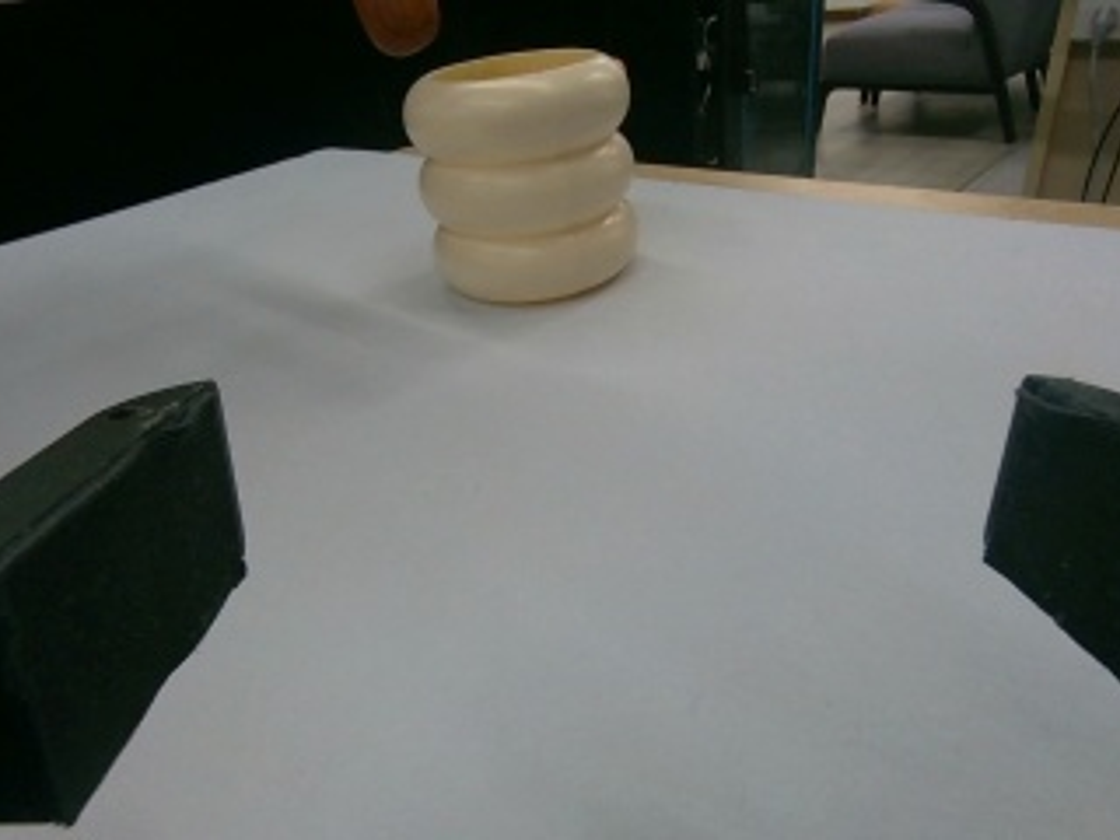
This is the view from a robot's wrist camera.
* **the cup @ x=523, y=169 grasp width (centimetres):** 9.8
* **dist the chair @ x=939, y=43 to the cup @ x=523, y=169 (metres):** 3.358
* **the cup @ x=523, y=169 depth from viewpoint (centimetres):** 32.6
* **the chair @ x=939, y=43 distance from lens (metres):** 2.984
